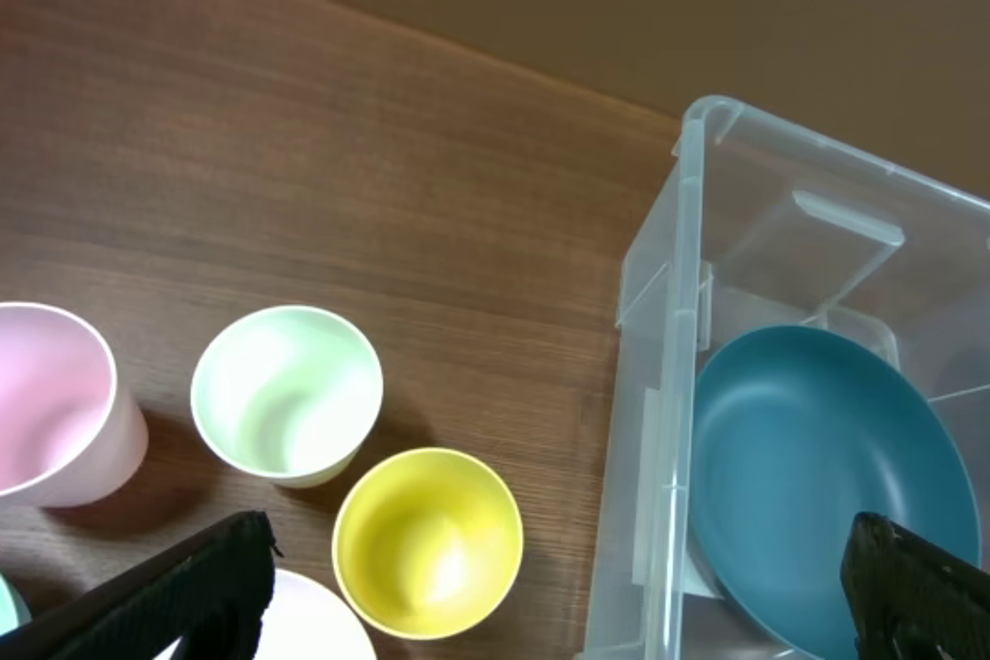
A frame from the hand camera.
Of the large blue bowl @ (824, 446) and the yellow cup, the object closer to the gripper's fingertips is the yellow cup.
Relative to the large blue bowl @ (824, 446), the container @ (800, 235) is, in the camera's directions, 1.3 cm left, 14.2 cm up and 0.8 cm forward.
